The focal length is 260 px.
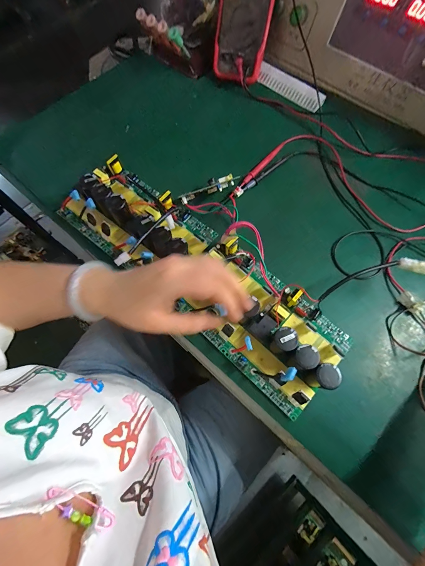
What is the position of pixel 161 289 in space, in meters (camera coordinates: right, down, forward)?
(-0.045, 0.006, 0.224)

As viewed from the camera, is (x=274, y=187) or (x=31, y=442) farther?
(x=274, y=187)

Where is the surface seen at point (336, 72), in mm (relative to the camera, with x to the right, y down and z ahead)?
(232, -394, 482)

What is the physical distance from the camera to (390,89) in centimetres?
45.5

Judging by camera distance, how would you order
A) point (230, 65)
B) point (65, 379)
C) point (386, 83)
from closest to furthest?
point (65, 379) → point (386, 83) → point (230, 65)

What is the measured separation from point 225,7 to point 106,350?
687 mm

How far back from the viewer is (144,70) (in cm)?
58.3

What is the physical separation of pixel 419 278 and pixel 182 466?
392mm

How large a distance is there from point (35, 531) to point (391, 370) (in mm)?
410

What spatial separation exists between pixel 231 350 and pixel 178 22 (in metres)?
0.654

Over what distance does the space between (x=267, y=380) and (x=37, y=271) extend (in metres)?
0.317

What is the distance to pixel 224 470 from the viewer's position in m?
0.452

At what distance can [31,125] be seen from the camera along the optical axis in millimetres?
531

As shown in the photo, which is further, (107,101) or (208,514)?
(107,101)

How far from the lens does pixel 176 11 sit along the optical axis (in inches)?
19.85

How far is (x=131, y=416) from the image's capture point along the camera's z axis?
0.290 meters

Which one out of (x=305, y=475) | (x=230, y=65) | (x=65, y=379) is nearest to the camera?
(x=65, y=379)

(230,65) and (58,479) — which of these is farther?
(230,65)

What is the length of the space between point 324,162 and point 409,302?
0.283 metres

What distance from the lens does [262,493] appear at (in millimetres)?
898

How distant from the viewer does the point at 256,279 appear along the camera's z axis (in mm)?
395

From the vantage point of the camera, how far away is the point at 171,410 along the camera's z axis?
450 millimetres

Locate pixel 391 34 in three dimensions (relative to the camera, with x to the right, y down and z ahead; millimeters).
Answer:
(285, -396, 410)
